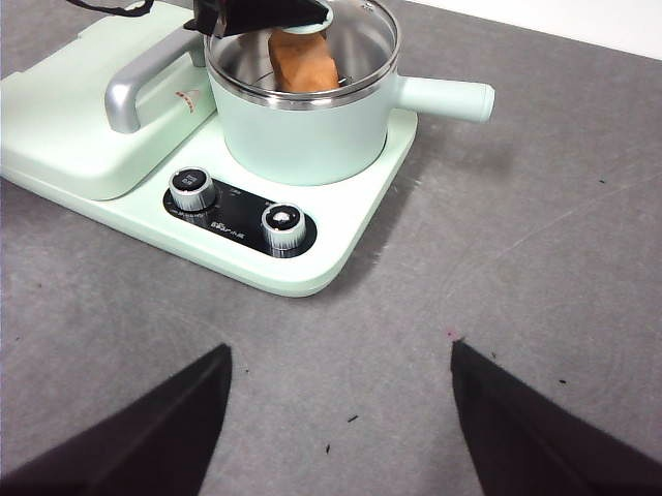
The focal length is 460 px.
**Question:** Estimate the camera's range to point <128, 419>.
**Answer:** 8.4 cm

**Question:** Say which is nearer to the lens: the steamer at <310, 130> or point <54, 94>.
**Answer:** the steamer at <310, 130>

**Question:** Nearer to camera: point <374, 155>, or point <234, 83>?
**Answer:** point <234, 83>

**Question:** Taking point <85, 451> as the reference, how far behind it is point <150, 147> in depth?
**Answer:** 31.8 cm

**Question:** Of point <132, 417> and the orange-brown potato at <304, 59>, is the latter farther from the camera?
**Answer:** yes

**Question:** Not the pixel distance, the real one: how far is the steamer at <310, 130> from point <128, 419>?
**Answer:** 29.6 cm

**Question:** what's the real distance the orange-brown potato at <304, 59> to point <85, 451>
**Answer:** 35.4 cm

